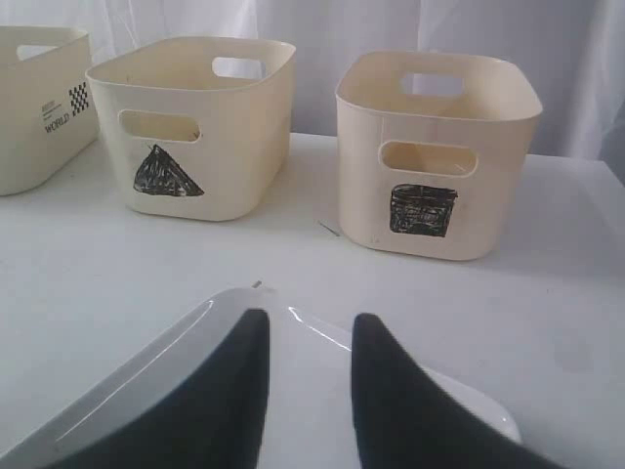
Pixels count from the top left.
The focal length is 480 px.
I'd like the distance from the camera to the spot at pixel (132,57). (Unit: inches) 22.7 in.
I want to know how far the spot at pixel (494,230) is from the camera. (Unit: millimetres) 446 mm.
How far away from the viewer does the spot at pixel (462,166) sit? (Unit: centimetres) 44.6 cm.
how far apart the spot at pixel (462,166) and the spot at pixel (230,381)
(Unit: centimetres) 40.0 cm.
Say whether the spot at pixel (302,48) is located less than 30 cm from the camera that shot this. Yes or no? No.
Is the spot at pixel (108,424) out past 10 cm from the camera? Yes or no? Yes.
